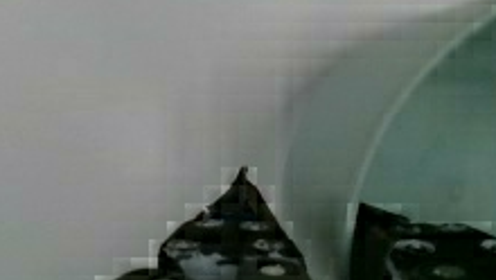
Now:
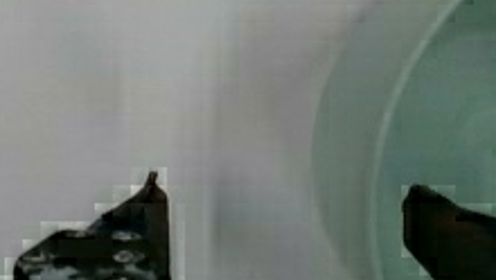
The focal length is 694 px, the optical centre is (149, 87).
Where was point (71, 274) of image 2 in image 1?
on the gripper
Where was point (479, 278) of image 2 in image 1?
on the gripper
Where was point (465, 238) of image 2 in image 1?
on the gripper
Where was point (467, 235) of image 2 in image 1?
on the gripper
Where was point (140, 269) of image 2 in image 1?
on the gripper
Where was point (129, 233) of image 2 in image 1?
on the gripper
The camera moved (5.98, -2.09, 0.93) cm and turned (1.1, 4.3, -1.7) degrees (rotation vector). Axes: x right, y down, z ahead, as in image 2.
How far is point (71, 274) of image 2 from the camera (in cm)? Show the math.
In image 1: it moves with the camera, so can't triangulate
Depth by eye: about 11.7 cm
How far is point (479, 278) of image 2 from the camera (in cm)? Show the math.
In image 1: it moves with the camera, so can't triangulate
Depth by eye: about 13.8 cm
